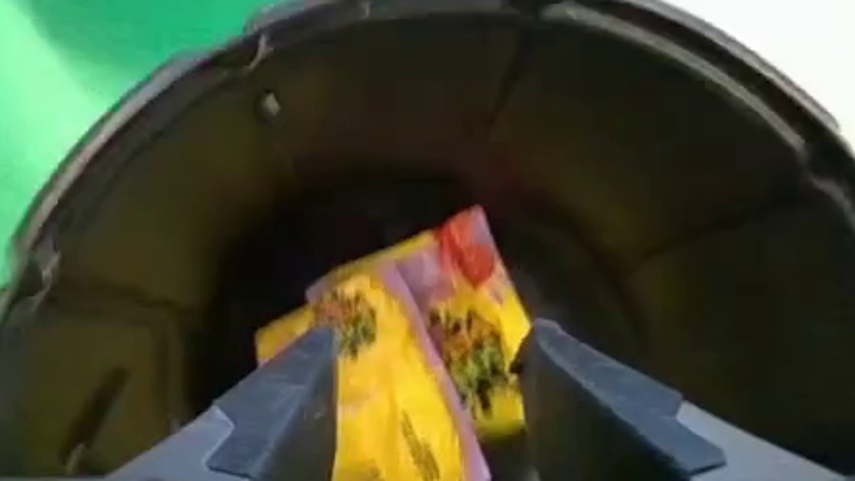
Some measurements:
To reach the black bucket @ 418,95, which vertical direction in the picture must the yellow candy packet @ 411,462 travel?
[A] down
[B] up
B
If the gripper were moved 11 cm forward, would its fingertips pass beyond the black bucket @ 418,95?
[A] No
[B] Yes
B
